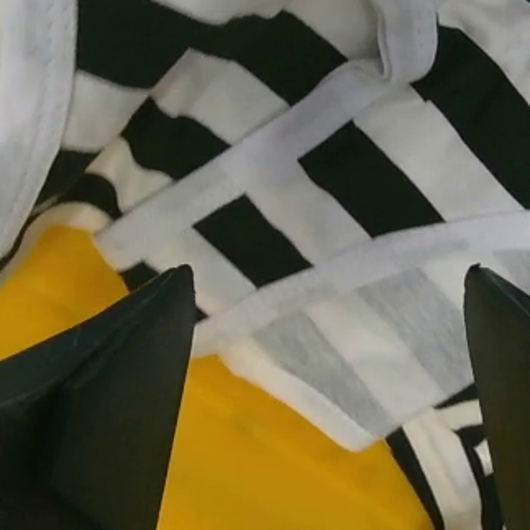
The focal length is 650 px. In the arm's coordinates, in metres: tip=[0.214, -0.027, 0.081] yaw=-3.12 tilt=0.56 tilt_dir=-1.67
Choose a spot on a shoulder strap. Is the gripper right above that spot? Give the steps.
Shoulder strap: at (389, 0)
Where the gripper would land: (320, 224)
Offset right in the picture ≈ 0.017 m
Offset up in the picture ≈ 0.063 m
Picture right, in the arm's axes = (cos(yaw), sin(yaw)) = (cos(-3.12), sin(-3.12)) = (-1.000, -0.022)
Picture up, in the arm's axes = (-sin(yaw), cos(yaw)) = (0.022, -1.000)
Move = offset right × picture right + offset up × picture up = 0.017 × (-1.000, -0.022) + 0.063 × (0.022, -1.000) = (-0.016, -0.063) m
Goal = tip + move = (0.214, -0.027) + (-0.016, -0.063) = (0.198, -0.090) m
Length of the move = √((-0.016)² + (-0.063)²) = 0.065 m
Lined up (within 0.02 m)? 0.065 ≥ 0.02, so no
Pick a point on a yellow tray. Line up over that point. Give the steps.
Yellow tray: at (289, 493)
Where the gripper would land: (320, 224)
Offset right in the picture ≈ -0.011 m
Offset up in the picture ≈ -0.105 m
Picture right, in the arm's axes = (cos(yaw), sin(yaw)) = (cos(-3.12), sin(-3.12)) = (-1.000, -0.022)
Picture up, in the arm's axes = (-sin(yaw), cos(yaw)) = (0.022, -1.000)
Move = offset right × picture right + offset up × picture up = -0.011 × (-1.000, -0.022) + (-0.105) × (0.022, -1.000) = (0.009, 0.105) m
Goal = tip + move = (0.214, -0.027) + (0.009, 0.105) = (0.223, 0.078) m
Length of the move = √(0.009² + 0.105²) = 0.105 m
Lined up before moving (within 0.02 m)? 0.105 ≥ 0.02, so no
